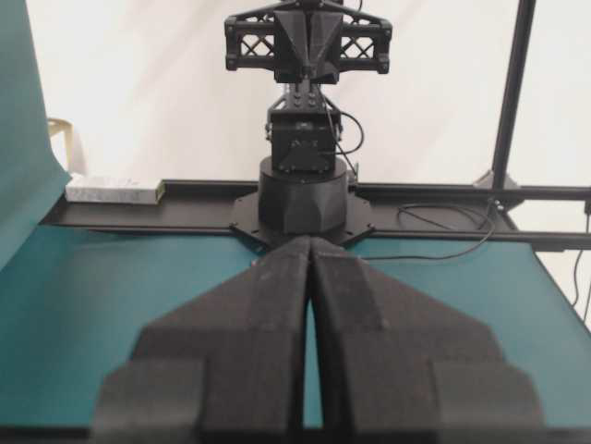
How far is pixel <222, 112> from where the picture was taken, in metres? -> 1.020
What distance is pixel <444, 27> from the camera at, in metres? -> 0.927
Is pixel <209, 148> more in the foreground than pixel <522, 315>? -> no
For this image, determine the depth of pixel <401, 132>. [metres] -> 1.022
